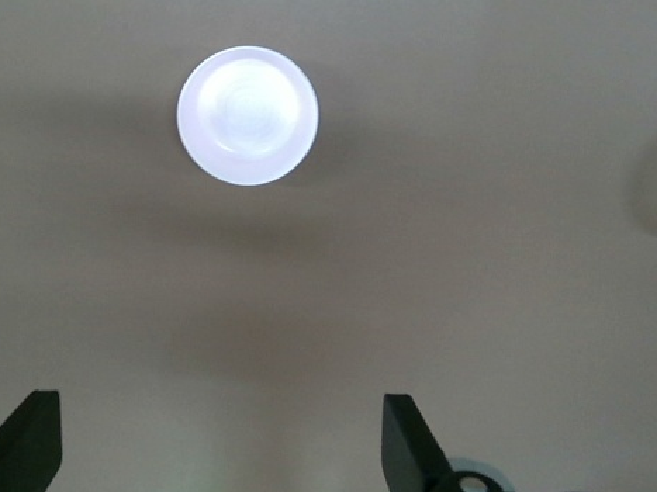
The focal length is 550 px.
Would moving the gripper 90 cm in its pointing direction leave it still before the pink bowl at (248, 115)? Reply YES or NO.
Answer:
NO
